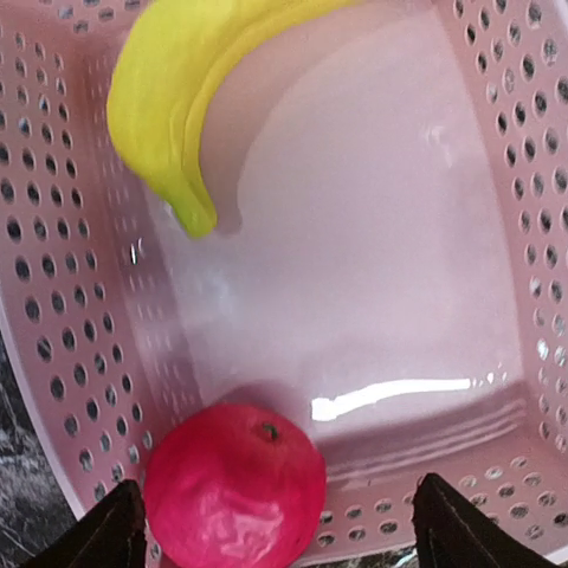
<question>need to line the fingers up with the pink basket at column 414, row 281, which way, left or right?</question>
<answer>From what I can see, right.</answer>
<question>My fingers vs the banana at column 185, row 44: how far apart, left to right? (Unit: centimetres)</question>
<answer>Roughly 3.1 cm left for the banana at column 185, row 44.</answer>
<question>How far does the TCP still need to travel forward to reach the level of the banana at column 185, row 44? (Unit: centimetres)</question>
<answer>About 7.5 cm.</answer>
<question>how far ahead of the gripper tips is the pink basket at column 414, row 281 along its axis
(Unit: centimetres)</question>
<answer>Estimated 10.4 cm.</answer>
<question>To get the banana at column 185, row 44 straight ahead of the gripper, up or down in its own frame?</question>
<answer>Go up.</answer>
